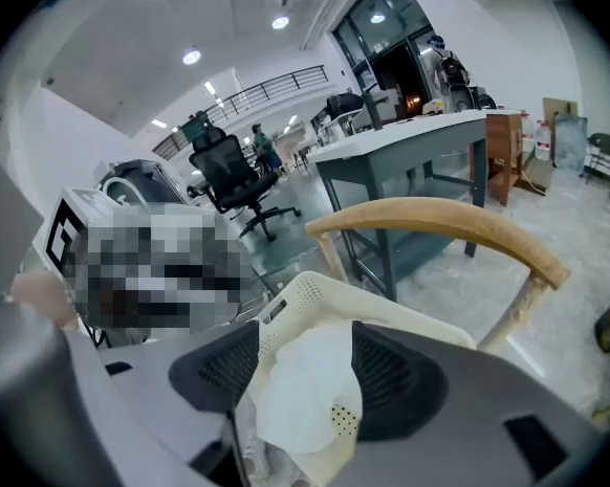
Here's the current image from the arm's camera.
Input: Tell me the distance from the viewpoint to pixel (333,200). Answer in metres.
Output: 0.69m
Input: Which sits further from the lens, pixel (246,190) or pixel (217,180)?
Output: Pixel (217,180)
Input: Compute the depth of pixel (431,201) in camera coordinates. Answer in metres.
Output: 0.18m
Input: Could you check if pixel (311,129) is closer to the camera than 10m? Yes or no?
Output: Yes
